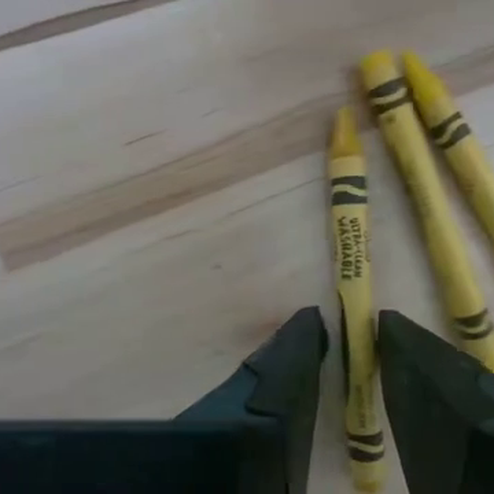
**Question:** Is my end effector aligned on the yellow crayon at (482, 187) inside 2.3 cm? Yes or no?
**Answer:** No

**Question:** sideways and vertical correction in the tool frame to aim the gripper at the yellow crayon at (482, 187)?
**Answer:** 3.2 cm right and 3.3 cm up

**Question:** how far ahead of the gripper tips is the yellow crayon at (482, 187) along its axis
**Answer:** 0.9 cm

